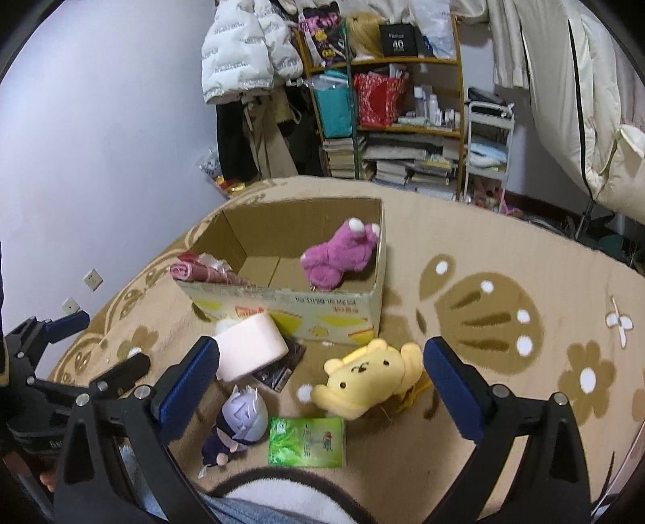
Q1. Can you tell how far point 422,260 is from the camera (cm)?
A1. 35.9

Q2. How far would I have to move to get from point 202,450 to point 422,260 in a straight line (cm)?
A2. 39.1

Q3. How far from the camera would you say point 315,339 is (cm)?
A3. 29.5

